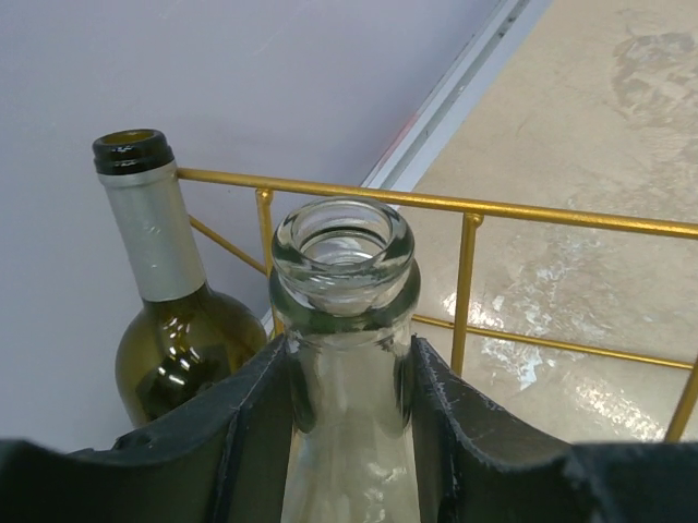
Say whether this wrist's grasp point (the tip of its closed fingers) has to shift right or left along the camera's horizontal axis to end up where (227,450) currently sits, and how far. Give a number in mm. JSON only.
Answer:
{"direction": "left", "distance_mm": 21}

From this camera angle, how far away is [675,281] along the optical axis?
0.31 meters

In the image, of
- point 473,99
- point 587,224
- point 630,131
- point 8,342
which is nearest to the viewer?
point 587,224

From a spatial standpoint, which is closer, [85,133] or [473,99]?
[85,133]

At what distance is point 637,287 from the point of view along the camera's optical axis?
313 millimetres

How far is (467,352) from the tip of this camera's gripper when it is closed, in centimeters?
21.3

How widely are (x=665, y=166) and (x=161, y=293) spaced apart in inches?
13.54

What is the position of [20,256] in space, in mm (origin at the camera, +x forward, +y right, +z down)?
(237, -160, -2)

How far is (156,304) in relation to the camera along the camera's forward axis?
20.8 centimetres

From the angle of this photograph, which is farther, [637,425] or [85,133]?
[637,425]

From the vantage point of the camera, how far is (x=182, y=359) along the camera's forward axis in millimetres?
211

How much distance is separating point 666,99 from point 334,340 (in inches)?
14.15

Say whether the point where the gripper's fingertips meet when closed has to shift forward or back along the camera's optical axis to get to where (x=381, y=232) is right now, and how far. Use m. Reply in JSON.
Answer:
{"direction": "back", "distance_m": 0.041}

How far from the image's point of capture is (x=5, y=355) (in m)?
0.26

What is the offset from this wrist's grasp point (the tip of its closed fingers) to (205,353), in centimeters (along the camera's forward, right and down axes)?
(6.6, -6.6, 1.6)

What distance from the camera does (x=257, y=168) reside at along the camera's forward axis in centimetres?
32.4

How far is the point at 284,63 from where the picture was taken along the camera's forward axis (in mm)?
294

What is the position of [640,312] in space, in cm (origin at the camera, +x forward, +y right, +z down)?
(30.8, 20.1, 3.5)

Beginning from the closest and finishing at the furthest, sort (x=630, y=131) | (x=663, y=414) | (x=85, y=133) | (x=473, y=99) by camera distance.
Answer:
(x=85, y=133)
(x=663, y=414)
(x=630, y=131)
(x=473, y=99)

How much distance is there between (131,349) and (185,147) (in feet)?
0.39

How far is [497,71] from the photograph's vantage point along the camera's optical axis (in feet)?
1.29

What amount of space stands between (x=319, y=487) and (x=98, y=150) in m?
0.14

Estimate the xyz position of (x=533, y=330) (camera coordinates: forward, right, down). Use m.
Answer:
(0.327, 0.133, 0.050)

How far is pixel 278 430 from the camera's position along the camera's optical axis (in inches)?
4.39

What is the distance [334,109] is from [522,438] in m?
0.32

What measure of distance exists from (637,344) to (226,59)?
31.4 centimetres

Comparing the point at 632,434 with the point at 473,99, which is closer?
the point at 632,434
